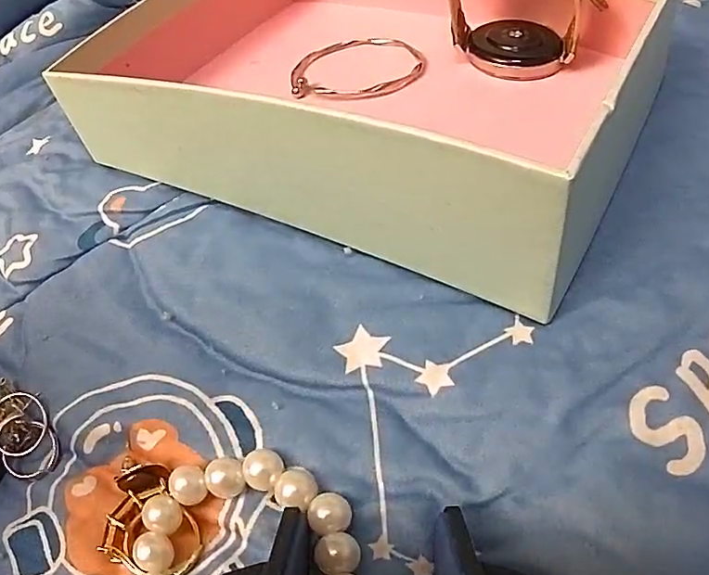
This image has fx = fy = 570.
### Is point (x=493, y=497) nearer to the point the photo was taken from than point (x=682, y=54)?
yes

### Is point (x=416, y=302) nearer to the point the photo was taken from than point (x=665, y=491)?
no

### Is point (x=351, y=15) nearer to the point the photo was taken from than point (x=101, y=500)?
no

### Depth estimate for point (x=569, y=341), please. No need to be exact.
13 cm

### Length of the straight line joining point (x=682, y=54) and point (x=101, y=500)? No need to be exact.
27 cm

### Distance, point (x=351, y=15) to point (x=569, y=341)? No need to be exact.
21 cm

